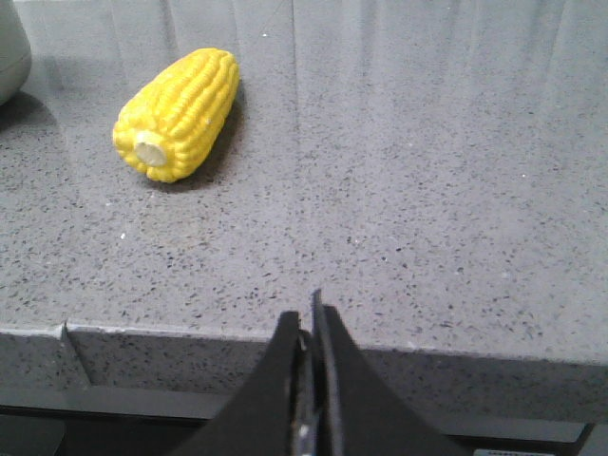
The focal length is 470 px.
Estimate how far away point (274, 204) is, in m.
0.253
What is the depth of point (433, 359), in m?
0.174
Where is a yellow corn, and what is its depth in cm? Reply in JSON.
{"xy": [167, 127], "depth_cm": 24.7}
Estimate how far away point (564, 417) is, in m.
0.182
